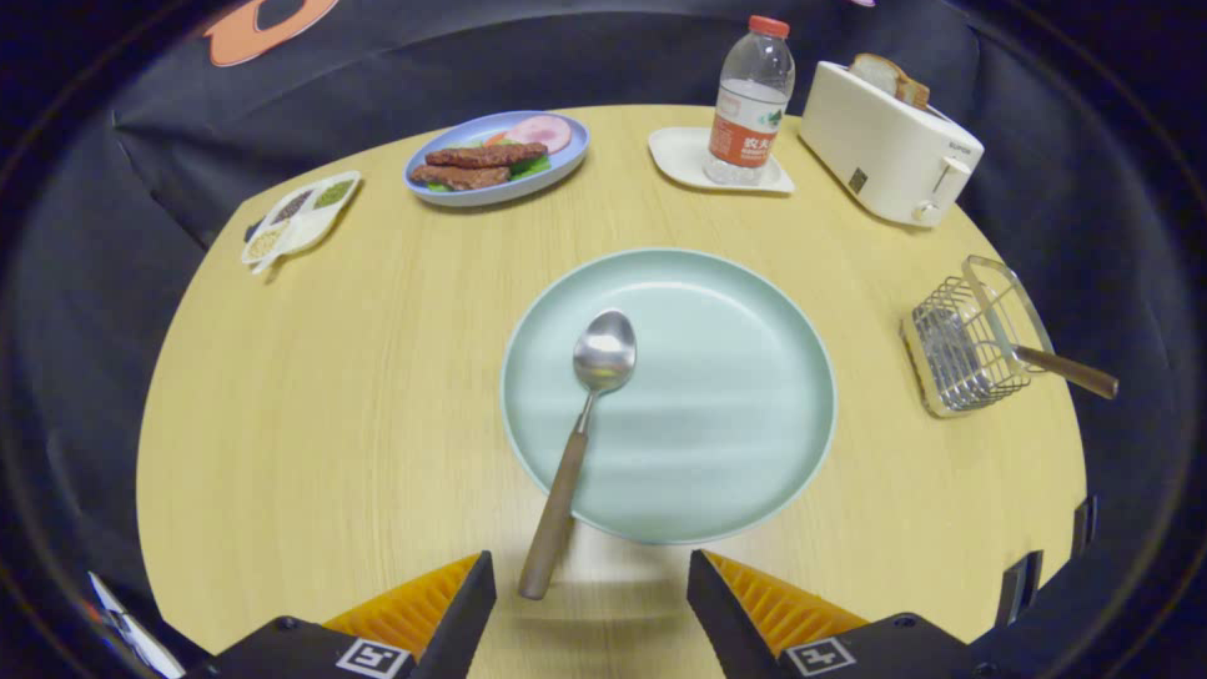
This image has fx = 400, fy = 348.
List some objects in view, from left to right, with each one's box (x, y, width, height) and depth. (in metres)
- blue oval plate: [403, 111, 186, 96], 0.387 m
- light green plate: [501, 248, 335, 296], 0.239 m
- metal spoon: [518, 310, 119, 290], 0.251 m
- white square plate: [649, 126, 146, 69], 0.364 m

